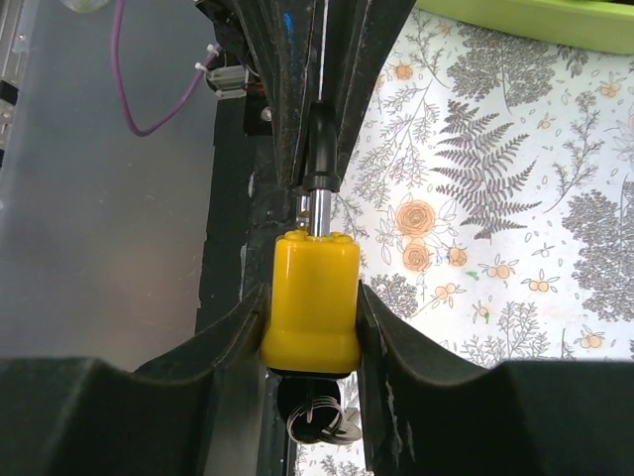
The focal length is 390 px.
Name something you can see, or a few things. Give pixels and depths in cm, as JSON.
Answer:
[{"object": "key", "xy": [315, 407], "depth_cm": 11.4}]

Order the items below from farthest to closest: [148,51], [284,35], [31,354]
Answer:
[148,51] → [31,354] → [284,35]

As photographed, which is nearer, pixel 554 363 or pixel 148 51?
pixel 554 363

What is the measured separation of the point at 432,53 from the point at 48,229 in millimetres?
564

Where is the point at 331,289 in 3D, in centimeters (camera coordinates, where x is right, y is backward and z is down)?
(0.4, -10.2, 1.2)

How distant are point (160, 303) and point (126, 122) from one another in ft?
0.887

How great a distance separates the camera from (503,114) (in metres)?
0.402

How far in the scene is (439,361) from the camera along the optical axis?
0.251 ft

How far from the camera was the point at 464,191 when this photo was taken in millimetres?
397

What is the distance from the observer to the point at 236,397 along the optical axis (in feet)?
0.267

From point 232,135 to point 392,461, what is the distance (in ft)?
1.538

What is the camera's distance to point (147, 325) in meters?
0.471

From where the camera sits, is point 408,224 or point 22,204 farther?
point 22,204

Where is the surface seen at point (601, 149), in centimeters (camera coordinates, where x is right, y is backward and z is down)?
(27.3, -37.0, -8.9)

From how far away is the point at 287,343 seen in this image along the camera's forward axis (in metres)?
0.102

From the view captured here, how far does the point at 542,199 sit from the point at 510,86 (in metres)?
0.127

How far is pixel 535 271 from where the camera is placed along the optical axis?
364mm

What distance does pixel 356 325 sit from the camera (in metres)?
0.109
